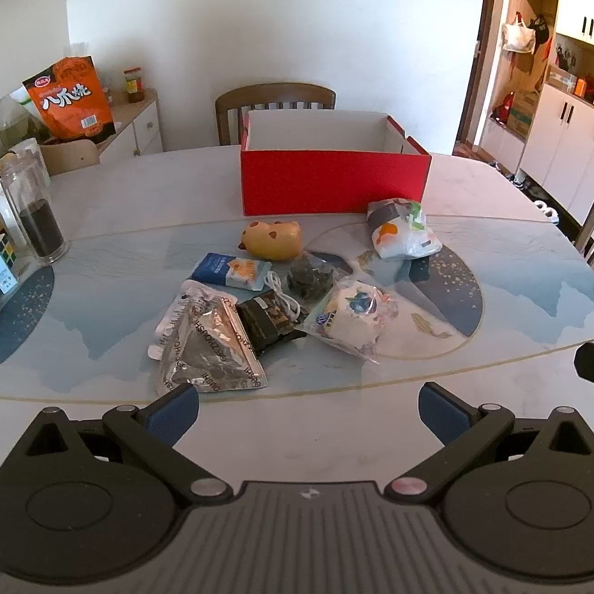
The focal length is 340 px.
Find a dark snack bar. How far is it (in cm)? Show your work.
Position in the image: (266, 322)
Endpoints: (245, 331), (284, 310)
Span in pixels = √((284 - 245)² + (331 - 310)²) = 44 px
True span ≈ 4.4 cm
Distance = focal length · true span / span in pixels = 340 · 4.4 / 44 = 34.0 cm
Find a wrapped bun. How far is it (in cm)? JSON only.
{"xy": [352, 315], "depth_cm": 31.6}
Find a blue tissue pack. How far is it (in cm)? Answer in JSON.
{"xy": [233, 271], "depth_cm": 39.5}
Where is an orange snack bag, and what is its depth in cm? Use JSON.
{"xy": [68, 98], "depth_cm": 54.0}
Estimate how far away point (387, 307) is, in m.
0.353
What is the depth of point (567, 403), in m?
0.300
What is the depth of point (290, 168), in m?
0.444
